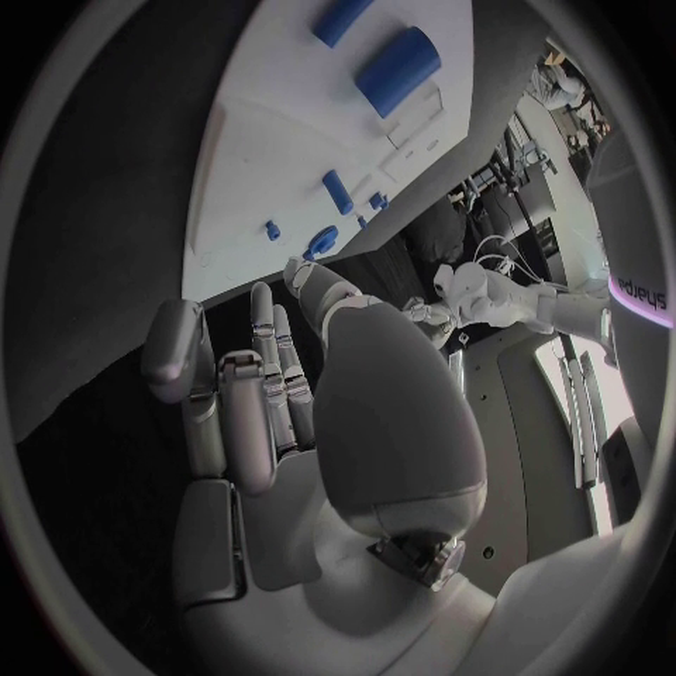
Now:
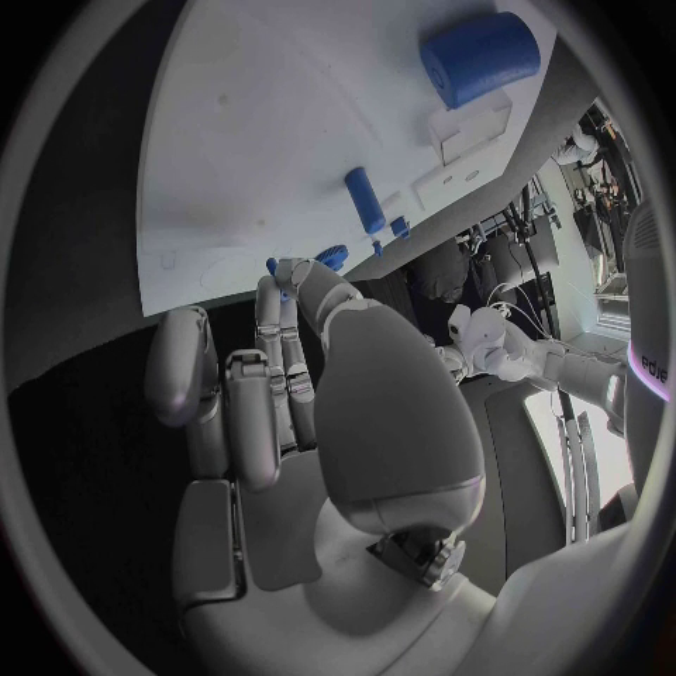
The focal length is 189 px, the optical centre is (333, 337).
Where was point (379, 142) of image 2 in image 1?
[342, 148]
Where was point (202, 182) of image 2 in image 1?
[230, 205]
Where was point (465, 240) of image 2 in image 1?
[459, 198]
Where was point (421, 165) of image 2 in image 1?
[382, 151]
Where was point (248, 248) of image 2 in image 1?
[260, 242]
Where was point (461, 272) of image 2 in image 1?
[458, 231]
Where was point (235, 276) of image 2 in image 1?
[251, 266]
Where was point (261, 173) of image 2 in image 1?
[265, 192]
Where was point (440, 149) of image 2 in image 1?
[389, 139]
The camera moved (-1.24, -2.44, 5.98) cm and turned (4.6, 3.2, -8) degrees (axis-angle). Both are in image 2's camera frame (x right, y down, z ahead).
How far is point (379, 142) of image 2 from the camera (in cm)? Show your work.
In image 1: (342, 148)
Lens distortion: too large to triangulate
Depth ~ 10.7 cm
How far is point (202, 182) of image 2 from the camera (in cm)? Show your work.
In image 1: (230, 205)
Lens distortion: too large to triangulate
Depth ~ 7.0 cm
